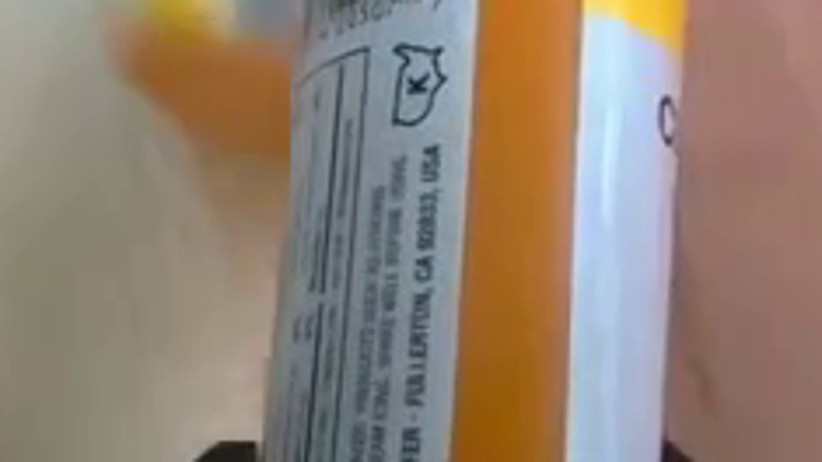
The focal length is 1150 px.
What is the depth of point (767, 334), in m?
0.157
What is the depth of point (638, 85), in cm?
8.9
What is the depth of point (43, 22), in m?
0.176
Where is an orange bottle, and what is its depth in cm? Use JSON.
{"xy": [466, 369], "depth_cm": 8.2}
